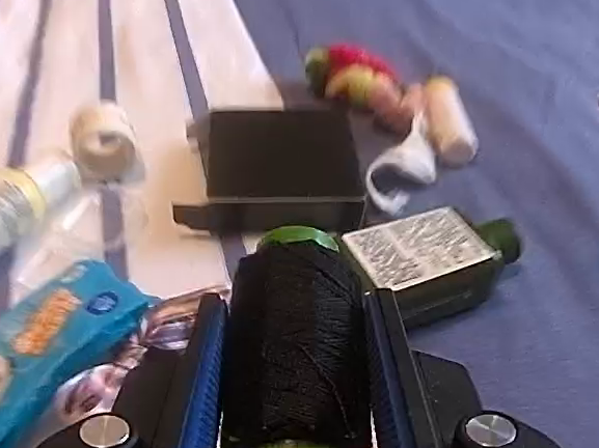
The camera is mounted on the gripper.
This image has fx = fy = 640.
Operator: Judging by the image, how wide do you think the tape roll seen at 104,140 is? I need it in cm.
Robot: 3.1 cm
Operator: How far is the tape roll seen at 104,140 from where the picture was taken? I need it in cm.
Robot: 30.3 cm
